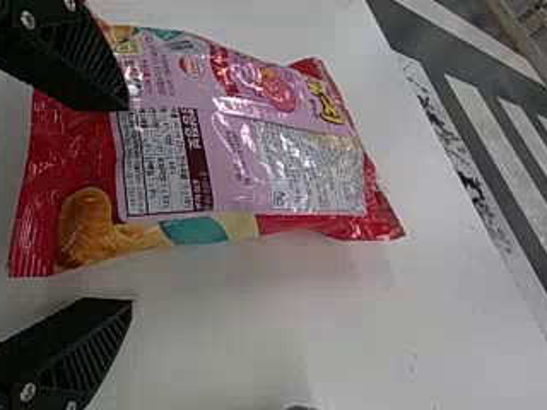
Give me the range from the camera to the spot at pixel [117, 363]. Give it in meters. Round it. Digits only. 0.17
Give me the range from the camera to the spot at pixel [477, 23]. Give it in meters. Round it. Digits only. 4.92
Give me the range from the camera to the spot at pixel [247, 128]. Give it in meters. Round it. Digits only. 0.21
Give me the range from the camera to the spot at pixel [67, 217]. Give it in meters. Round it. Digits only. 0.15
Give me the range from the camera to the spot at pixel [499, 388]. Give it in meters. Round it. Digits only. 0.31
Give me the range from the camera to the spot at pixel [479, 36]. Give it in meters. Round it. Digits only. 4.55
